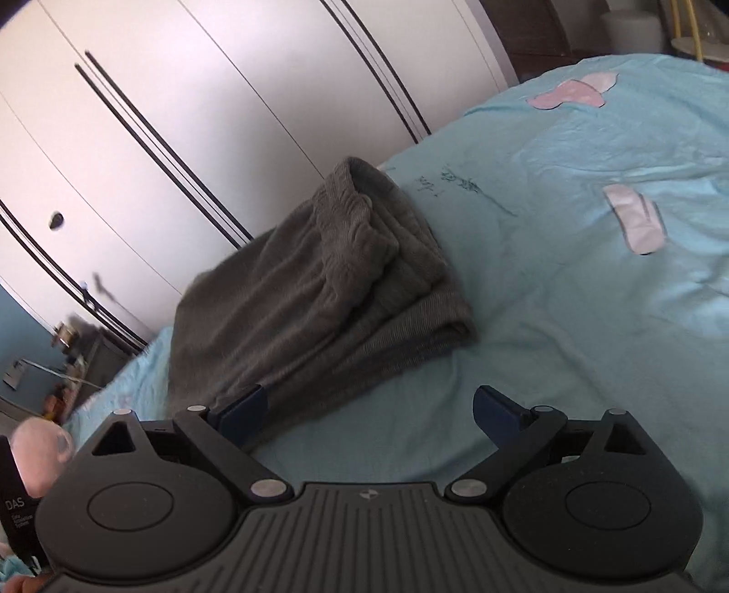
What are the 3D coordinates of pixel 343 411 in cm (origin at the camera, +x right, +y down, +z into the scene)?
(-2.1, 7.7, 25.2)

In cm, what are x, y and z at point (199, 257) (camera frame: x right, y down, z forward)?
(-71.2, -22.3, 127.0)

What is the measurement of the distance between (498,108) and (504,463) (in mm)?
536

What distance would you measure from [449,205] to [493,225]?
5.9cm

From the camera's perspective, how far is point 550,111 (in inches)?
13.52

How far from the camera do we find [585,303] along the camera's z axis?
0.195 m

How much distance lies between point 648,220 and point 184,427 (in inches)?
12.00

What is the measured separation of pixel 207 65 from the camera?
82.9 cm

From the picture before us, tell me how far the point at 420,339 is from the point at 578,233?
0.500 feet

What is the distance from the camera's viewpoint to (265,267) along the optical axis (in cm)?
34.6

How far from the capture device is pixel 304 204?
31.6 cm

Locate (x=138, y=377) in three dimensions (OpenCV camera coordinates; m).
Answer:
(-0.456, 0.130, 0.543)

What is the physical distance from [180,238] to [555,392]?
1391 mm

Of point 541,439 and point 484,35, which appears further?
point 484,35

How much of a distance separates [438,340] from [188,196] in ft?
4.049

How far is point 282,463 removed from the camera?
9.98 inches

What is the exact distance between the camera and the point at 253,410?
4.64 inches

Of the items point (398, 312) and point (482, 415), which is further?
point (398, 312)

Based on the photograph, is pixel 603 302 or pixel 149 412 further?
pixel 149 412

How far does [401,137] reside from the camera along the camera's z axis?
1166mm

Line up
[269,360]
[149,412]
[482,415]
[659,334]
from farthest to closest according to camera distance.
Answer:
[149,412] → [269,360] → [659,334] → [482,415]

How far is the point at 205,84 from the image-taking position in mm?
874

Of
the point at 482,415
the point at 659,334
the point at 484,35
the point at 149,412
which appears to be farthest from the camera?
the point at 484,35
